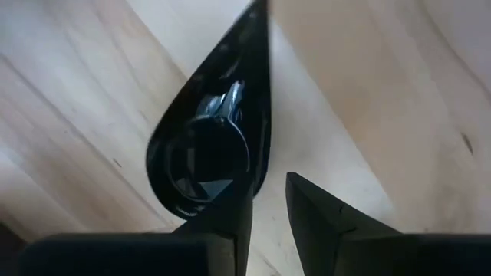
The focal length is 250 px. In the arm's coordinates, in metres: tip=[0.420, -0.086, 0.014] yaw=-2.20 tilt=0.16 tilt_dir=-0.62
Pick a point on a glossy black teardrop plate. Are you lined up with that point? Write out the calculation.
Glossy black teardrop plate: at (211, 153)
Where the gripper would land: (267, 173)
Error right in the picture ≈ -0.026 m
Error up in the picture ≈ 0.011 m
Picture right, in the arm's axes = (cos(yaw), sin(yaw)) = (cos(-2.20), sin(-2.20)) = (-0.589, -0.808)
Picture up, in the arm's axes = (-sin(yaw), cos(yaw)) = (0.808, -0.589)
Move = error right × picture right + error up × picture up = -0.026 × (-0.589, -0.808) + 0.011 × (0.808, -0.589) = (0.024, 0.015) m
New position = tip + move = (0.420, -0.086) + (0.024, 0.015) = (0.444, -0.071) m
Distance to move = √(0.024² + 0.015²) = 0.028 m
Lined up (within 0.02 m)? 0.028 ≥ 0.02, so no
